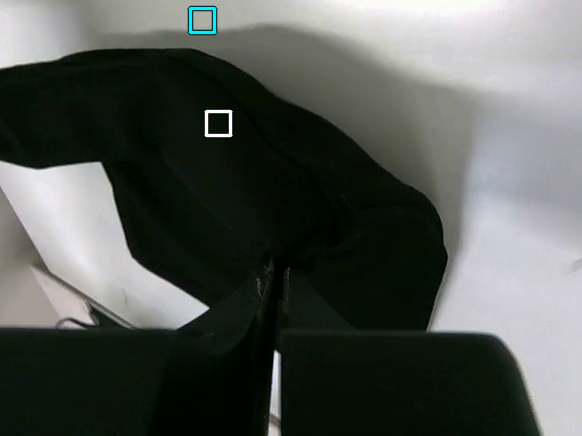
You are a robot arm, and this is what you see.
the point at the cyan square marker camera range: 233 millimeters
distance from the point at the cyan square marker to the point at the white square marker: 76 millimeters
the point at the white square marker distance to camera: 203 millimeters
